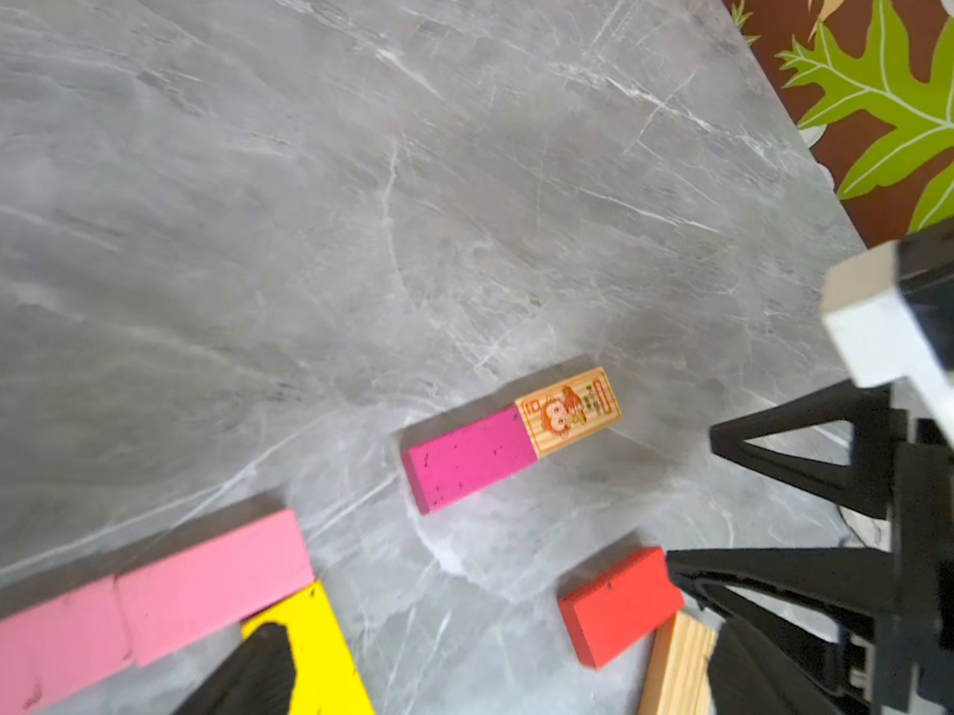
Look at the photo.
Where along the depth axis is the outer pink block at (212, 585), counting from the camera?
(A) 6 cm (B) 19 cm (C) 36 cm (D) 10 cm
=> (B) 19 cm
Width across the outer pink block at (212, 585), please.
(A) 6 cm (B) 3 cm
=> (B) 3 cm
